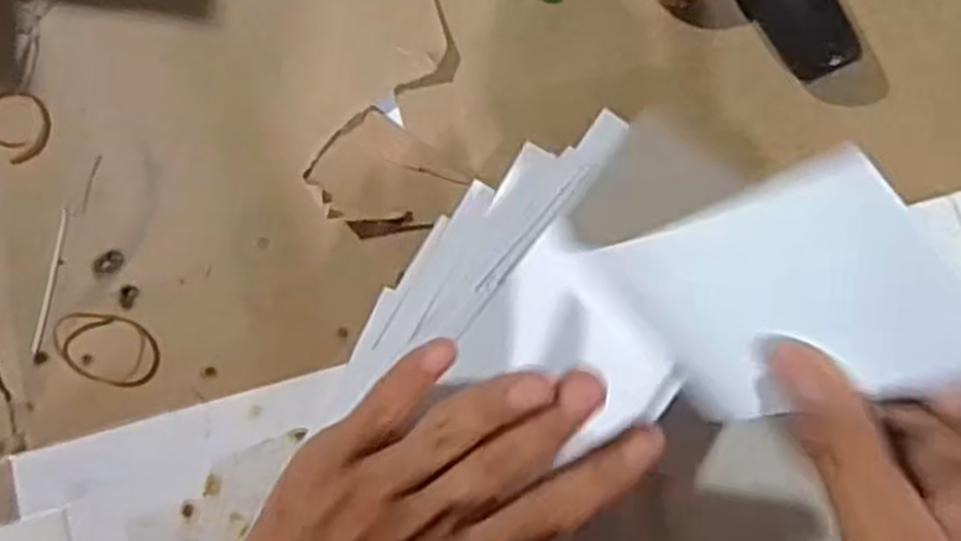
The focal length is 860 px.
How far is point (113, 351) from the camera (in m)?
0.387
